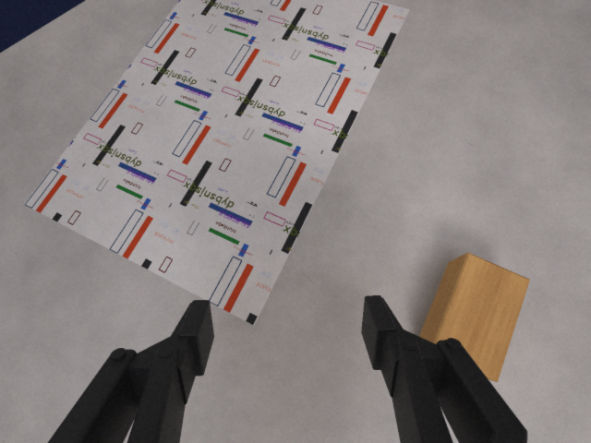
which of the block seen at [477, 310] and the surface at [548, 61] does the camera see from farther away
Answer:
the surface at [548, 61]
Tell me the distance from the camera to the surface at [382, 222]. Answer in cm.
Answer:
around 22.4 cm
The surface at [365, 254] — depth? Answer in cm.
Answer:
around 21.8 cm
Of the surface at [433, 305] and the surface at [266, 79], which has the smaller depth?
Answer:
the surface at [433, 305]
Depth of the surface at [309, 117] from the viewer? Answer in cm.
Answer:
around 25.6 cm
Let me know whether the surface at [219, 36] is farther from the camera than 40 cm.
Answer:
no
